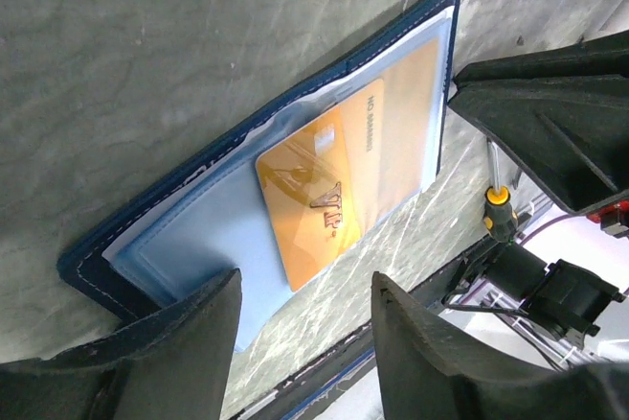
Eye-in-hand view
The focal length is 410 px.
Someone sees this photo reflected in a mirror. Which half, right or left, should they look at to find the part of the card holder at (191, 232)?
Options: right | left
right
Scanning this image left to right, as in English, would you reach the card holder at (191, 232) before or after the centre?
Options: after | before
before
